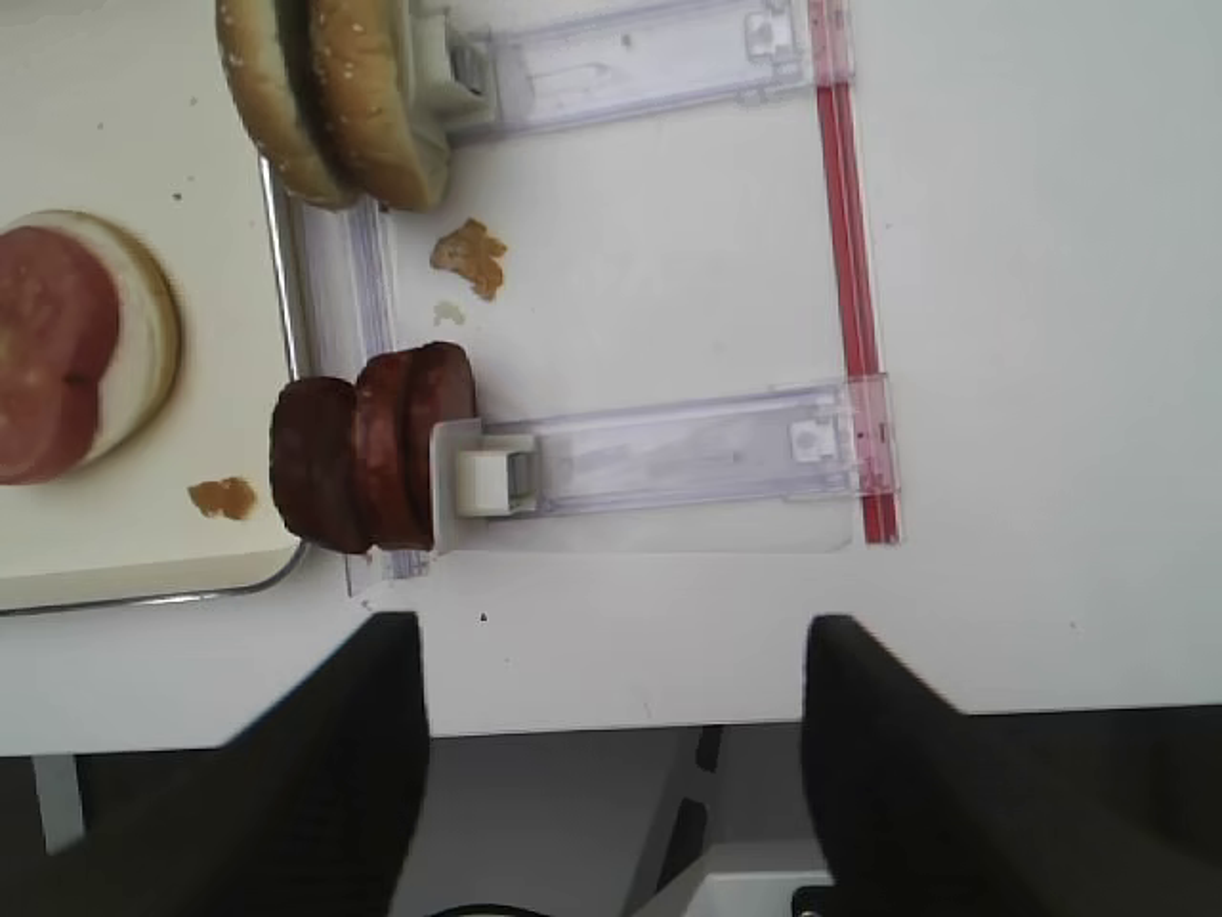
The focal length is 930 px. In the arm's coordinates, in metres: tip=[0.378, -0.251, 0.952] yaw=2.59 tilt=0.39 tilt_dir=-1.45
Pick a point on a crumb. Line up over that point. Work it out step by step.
Crumb: pixel (468, 253)
Where the gripper would land: (757, 489)
Gap right in the image ≈ -0.100 m
Gap up in the image ≈ 0.078 m
Image right, in the arm's axes = (cos(yaw), sin(yaw)) = (cos(2.59), sin(2.59)) = (-0.852, 0.524)
Image up, in the arm's axes = (-sin(yaw), cos(yaw)) = (-0.524, -0.852)
Move = gap right × image right + gap up × image up = -0.100 × (-0.852, 0.524) + 0.078 × (-0.524, -0.852) = (0.044, -0.119) m
Target = tip + move = (0.378, -0.251) + (0.044, -0.119) = (0.422, -0.370) m
Distance to move = √(0.044² + (-0.119)²) = 0.127 m
Lined up before the move (within 0.02 m)? 0.127 ≥ 0.02, so no
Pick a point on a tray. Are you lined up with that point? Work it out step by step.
Tray: pixel (121, 123)
Where the gripper would land: (757, 489)
Gap right in the image ≈ -0.231 m
Gap up in the image ≈ 0.127 m
Image right, in the arm's axes = (cos(yaw), sin(yaw)) = (cos(2.59), sin(2.59)) = (-0.852, 0.524)
Image up, in the arm's axes = (-sin(yaw), cos(yaw)) = (-0.524, -0.852)
Move = gap right × image right + gap up × image up = -0.231 × (-0.852, 0.524) + 0.127 × (-0.524, -0.852) = (0.130, -0.229) m
Target = tip + move = (0.378, -0.251) + (0.130, -0.229) = (0.508, -0.480) m
Distance to move = √(0.130² + (-0.229)²) = 0.263 m
Lined up (within 0.02 m)? 0.263 ≥ 0.02, so no
